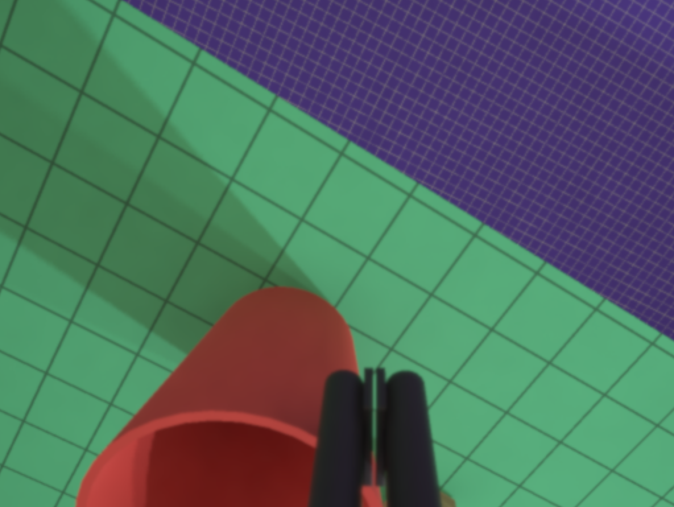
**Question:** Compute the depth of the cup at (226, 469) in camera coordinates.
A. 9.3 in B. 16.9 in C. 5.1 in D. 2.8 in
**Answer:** A.

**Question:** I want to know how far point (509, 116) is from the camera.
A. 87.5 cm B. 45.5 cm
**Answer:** A.

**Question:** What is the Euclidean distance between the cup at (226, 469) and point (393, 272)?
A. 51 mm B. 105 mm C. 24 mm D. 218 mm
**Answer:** B.

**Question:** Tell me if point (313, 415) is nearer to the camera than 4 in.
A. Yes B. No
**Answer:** B.

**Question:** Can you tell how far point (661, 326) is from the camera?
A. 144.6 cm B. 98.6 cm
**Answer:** B.

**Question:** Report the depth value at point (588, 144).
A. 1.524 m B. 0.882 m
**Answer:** B.

